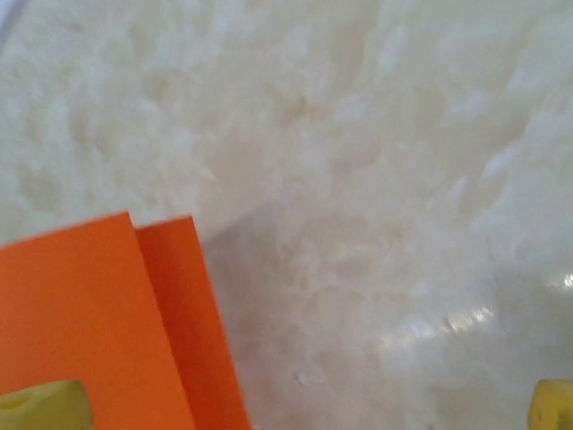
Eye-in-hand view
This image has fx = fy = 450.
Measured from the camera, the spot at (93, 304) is 0.198 m away.
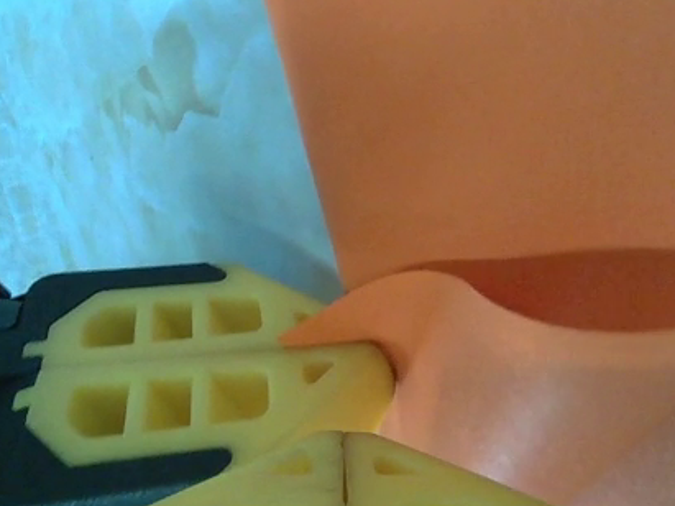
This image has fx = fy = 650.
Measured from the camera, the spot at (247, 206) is 0.160 m away.
